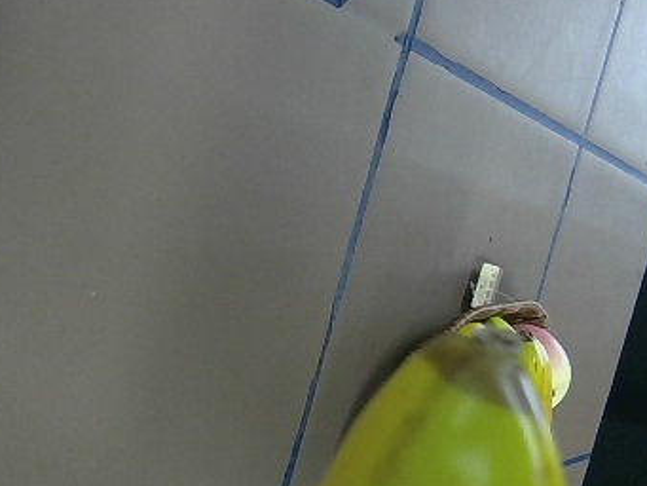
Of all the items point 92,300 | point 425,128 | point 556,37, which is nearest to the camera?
point 92,300

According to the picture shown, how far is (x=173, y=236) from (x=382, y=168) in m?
0.21

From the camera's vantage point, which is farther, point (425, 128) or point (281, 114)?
point (425, 128)

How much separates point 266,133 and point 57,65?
15.9 cm

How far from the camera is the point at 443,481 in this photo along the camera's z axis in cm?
26.8

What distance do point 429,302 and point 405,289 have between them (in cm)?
5.0

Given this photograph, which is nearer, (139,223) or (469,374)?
(469,374)

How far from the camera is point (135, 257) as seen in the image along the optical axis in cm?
46.2

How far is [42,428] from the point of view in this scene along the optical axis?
1.439 feet

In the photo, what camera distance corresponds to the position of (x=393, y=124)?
0.64m

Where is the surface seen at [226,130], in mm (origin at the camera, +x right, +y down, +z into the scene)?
(-55, -64, 494)

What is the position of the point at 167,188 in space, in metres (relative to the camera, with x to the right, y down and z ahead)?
(-0.083, -0.029, 0.468)

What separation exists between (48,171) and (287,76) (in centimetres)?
17.6

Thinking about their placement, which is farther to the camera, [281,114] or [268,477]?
[268,477]

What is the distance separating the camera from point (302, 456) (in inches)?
25.70

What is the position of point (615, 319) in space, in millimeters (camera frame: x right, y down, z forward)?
(401, 105, 1241)

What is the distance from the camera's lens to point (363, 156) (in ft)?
2.03

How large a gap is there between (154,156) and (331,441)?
0.32 m

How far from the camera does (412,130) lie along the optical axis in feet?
2.17

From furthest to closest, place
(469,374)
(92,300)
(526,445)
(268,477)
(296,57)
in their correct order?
1. (268,477)
2. (296,57)
3. (92,300)
4. (469,374)
5. (526,445)

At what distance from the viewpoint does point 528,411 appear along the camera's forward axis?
0.20 m

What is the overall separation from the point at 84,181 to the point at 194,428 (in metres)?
0.19

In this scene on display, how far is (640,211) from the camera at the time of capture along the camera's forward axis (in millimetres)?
1211
